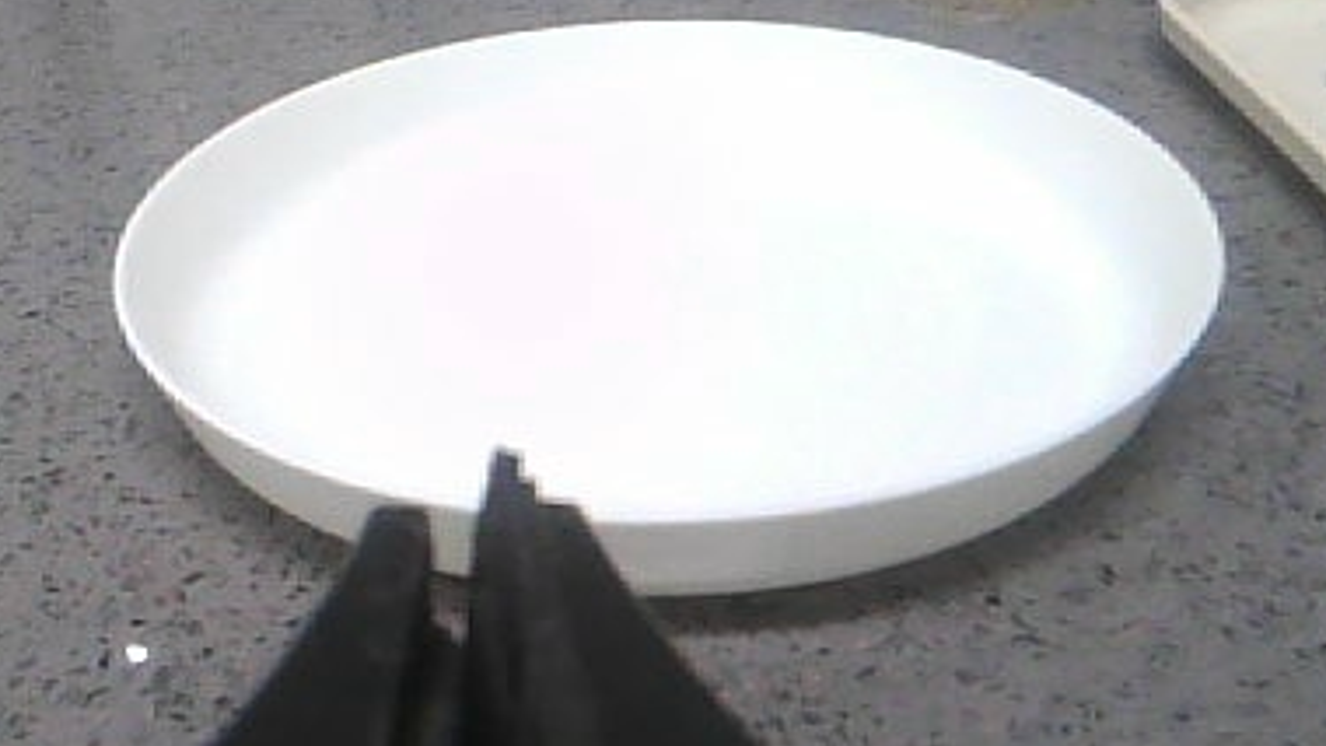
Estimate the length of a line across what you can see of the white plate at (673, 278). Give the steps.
Real size ≈ 16.8 cm
Opposite edges: (113, 308), (1215, 308)
Size in pixels = 1215 - 113 = 1102 px
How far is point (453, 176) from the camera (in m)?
0.36
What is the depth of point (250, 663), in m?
0.23
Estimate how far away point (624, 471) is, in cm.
26.0
